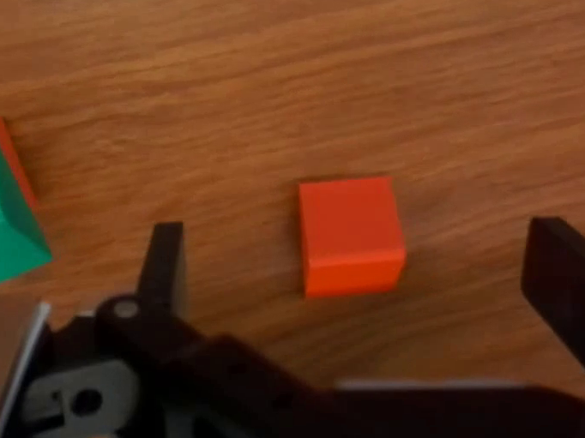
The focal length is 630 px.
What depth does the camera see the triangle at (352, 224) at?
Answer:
0.192 m.
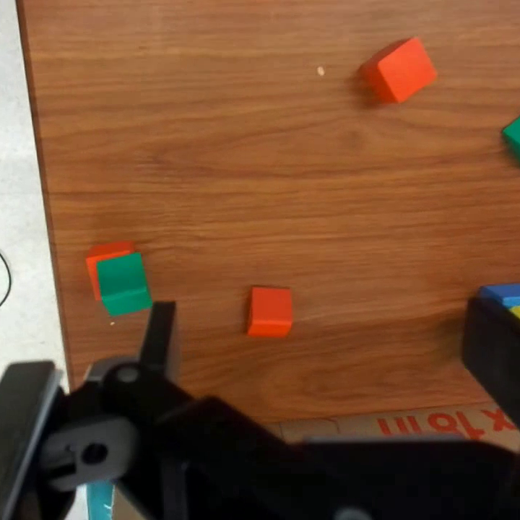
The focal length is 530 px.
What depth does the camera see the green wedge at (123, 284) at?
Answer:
0.339 m.
